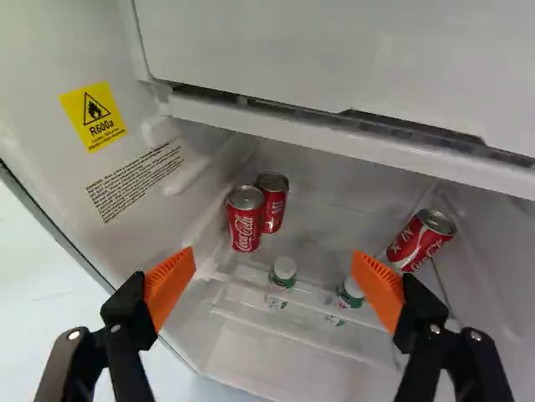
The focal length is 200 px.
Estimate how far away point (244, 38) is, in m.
0.10
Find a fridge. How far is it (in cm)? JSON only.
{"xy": [211, 95], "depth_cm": 14.7}
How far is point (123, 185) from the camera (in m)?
0.14
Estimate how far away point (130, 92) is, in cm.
13.0
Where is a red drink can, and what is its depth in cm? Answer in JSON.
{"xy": [246, 198], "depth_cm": 29.1}
